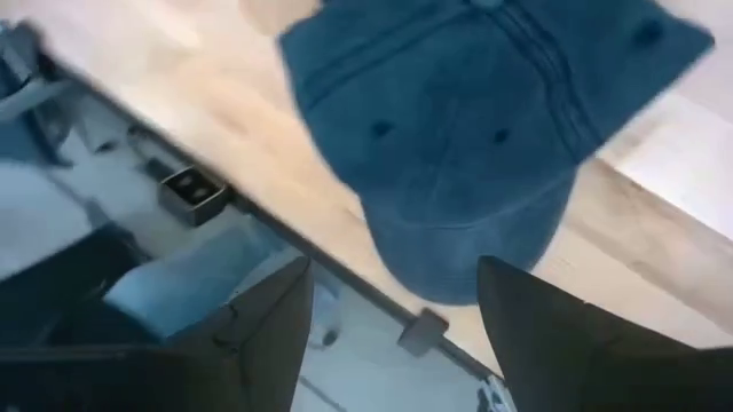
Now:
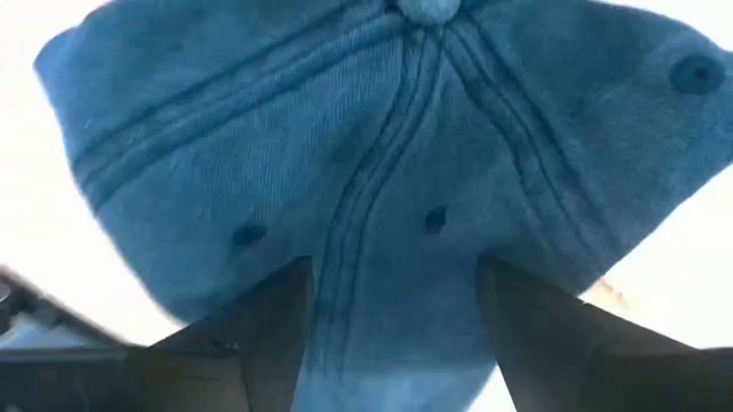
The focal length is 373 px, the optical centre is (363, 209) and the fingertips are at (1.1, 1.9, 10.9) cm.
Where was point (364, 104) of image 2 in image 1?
[450, 57]
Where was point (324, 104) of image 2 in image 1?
[427, 57]
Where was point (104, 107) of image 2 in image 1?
[314, 59]
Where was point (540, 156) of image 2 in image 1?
[561, 89]
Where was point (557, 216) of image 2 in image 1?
[566, 124]
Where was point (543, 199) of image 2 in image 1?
[559, 115]
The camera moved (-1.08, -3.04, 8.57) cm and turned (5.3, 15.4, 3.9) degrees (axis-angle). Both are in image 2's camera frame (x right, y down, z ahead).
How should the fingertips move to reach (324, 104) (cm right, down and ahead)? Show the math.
Same point in image 1: (427, 57)
Lens distortion: small, but the shift is too small to rely on once the turn is undone
Depth ≈ 9.9 cm
Right of the camera = (x - centre x) × depth / focal length = (324 - 363) × 9.9 / 373 = -1.0 cm
Down from the camera = (y - centre y) × depth / focal length = (104 - 209) × 9.9 / 373 = -2.8 cm
Offset = (right, down, depth) - fingertips = (-1.0, -2.8, 9.9) - (1.1, 1.9, 10.9) = (-2.1, -4.7, -1.0) cm
If I closed now, would that point be between the fingertips? no
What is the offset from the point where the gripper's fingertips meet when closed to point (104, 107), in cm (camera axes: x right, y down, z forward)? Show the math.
Same point in image 1: (314, 59)
Lens distortion: small
With the camera's turn undone = (314, 59) rotated by (-5.3, -15.4, -3.9) degrees = (199, 95)
Parallax in x = 199 - 104 = 95 px
Pixels from centre = 199 - 363 = -164 px
Depth = (focal length × move right - pixels from centre × move ahead) / parallax = (373 × (-1.08) - (-164) × 8.57) / 95 = (-402.84 - (-1405.48)) / 95 = 1002.64 / 95 = 10.6 cm
Right of the camera = (x - centre x) × depth / focal length = (104 - 363) × 10.6 / 373 = -7.4 cm
Down from the camera = (y - centre y) × depth / focal length = (107 - 209) × 10.6 / 373 = -2.9 cm
Offset = (right, down, depth) - fingertips = (-7.4, -2.9, 10.6) - (1.1, 1.9, 10.9) = (-8.5, -4.8, -0.3) cm
If I closed now, would that point be between the fingertips? no
